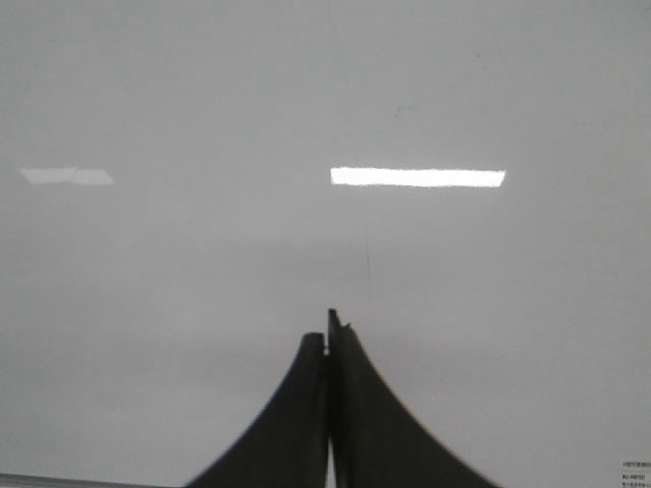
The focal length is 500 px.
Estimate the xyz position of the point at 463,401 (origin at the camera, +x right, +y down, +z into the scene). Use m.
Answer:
(0.090, 0.108, 0.321)

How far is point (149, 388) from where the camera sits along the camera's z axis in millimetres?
342

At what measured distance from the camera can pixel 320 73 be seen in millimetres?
314

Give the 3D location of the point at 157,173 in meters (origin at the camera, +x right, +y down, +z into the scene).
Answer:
(-0.109, -0.039, 0.331)

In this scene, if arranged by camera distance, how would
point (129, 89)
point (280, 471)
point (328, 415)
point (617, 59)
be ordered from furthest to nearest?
point (129, 89) > point (617, 59) > point (328, 415) > point (280, 471)

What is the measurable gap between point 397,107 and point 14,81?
257mm

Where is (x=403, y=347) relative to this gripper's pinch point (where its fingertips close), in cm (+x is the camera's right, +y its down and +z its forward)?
(4.9, 4.2, 20.4)

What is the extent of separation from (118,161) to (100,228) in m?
0.047

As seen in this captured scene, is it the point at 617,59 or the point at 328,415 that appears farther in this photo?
the point at 617,59

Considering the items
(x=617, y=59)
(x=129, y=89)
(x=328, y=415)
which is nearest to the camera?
(x=328, y=415)

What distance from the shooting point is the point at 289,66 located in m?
0.316

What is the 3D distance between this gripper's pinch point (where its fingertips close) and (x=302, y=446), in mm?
47

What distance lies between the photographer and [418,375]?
32.2cm

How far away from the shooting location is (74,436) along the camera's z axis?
0.350 meters

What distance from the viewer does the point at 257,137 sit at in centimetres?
32.1

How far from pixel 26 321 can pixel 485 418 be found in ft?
1.029

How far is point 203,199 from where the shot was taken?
0.328 meters

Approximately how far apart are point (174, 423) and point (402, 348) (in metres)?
0.162

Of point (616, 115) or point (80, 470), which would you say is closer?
point (616, 115)

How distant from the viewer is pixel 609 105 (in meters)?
0.294

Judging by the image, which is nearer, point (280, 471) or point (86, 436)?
point (280, 471)

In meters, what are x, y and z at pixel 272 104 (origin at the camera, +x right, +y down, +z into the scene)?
(-0.032, -0.081, 0.319)

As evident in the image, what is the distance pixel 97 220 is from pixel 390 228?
0.641 feet

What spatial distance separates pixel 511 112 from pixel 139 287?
0.262 m

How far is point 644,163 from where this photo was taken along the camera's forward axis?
29.4 cm

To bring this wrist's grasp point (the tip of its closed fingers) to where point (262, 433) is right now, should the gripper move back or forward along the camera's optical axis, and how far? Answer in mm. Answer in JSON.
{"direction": "back", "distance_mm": 42}

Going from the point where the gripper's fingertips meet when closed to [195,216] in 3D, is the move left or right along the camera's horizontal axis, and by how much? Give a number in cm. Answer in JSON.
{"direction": "left", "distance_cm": 8.6}
